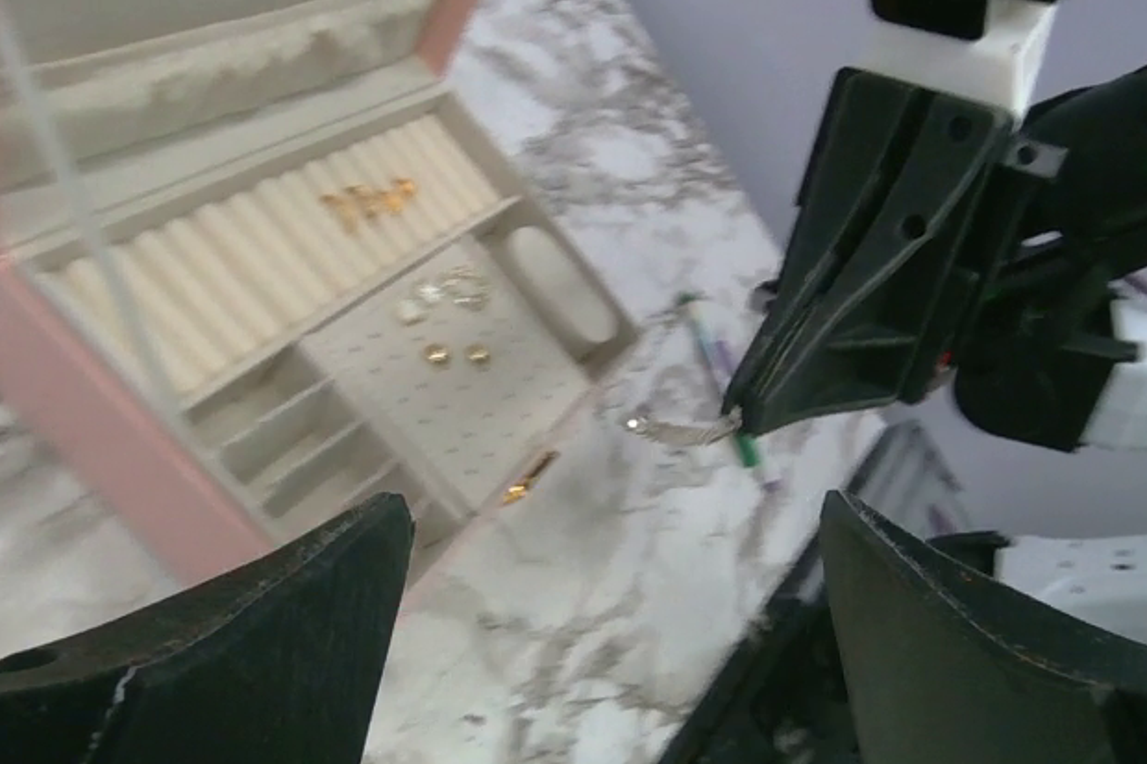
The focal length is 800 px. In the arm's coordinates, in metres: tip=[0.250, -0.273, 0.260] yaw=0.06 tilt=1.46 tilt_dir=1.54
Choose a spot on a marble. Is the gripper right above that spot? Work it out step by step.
Marble: pixel (576, 620)
Spot straight below the gripper: (206, 712)
Error right in the image ~ 0.175 m
Error up in the image ~ 0.072 m
Image right, in the arm's axes = (cos(yaw), sin(yaw)) = (cos(0.06), sin(0.06)) = (0.998, 0.060)
Image up, in the arm's axes = (-sin(yaw), cos(yaw)) = (-0.060, 0.998)
Move = error right * image right + error up * image up = 0.175 * (0.998, 0.060) + 0.072 * (-0.060, 0.998) = (0.170, 0.082) m
Goal = tip + move = (0.250, -0.273) + (0.170, 0.082) = (0.420, -0.191) m
Length of the move = sqrt(0.170**2 + 0.082**2) = 0.189 m
Lined up (within 0.02 m)? 0.189 >= 0.02, so no
